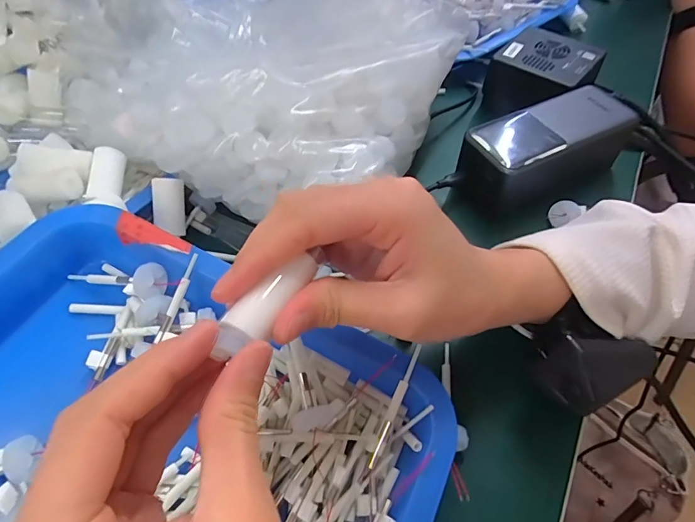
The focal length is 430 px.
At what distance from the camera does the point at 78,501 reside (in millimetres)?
103

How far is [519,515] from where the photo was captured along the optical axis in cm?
21.9

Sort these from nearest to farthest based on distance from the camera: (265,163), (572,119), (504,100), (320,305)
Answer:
(320,305), (265,163), (572,119), (504,100)

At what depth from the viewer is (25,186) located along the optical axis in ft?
0.903

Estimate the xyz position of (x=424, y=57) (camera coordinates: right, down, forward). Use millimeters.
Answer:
(56, -149, 315)

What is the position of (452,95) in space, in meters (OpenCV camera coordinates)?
(0.106, -0.167, 0.433)

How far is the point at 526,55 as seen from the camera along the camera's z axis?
0.372 meters

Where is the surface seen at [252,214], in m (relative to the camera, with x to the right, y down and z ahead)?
(-0.067, -0.032, 0.300)

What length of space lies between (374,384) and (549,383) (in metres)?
0.089

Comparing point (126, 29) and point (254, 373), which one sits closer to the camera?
point (254, 373)

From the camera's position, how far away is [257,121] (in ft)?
0.899

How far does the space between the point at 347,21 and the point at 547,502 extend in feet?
1.059

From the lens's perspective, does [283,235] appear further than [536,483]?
No

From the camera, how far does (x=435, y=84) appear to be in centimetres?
32.6

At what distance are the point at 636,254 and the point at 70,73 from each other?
417 millimetres

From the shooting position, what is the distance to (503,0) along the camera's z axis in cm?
46.9

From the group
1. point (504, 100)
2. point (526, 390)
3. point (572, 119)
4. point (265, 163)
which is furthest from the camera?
point (504, 100)

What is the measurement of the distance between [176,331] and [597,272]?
0.222 metres

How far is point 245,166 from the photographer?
28.1cm

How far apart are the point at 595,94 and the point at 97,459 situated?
387 millimetres

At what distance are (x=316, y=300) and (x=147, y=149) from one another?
0.663 ft

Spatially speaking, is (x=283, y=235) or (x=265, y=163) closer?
(x=283, y=235)

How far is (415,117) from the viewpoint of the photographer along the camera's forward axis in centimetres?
32.0
